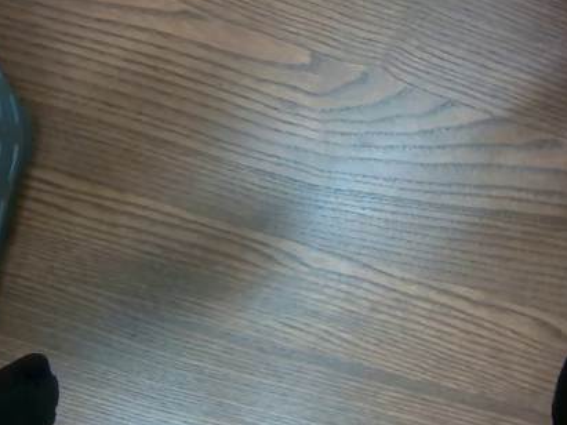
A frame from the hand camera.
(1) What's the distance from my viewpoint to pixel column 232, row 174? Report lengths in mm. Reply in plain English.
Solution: It's 296 mm away.
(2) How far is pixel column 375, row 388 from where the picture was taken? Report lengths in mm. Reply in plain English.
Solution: It's 318 mm away.
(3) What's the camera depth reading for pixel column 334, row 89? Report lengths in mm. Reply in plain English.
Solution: It's about 298 mm away.
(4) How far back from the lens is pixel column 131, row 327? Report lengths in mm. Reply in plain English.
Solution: Close to 297 mm.
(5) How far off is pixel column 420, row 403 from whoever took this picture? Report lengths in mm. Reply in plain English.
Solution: About 323 mm from the camera.
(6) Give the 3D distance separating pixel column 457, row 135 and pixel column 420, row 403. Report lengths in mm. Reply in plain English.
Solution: roughly 193 mm
